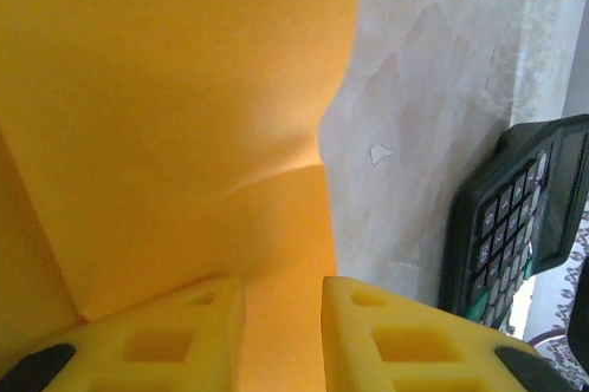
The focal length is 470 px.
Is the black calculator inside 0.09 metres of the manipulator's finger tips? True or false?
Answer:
false
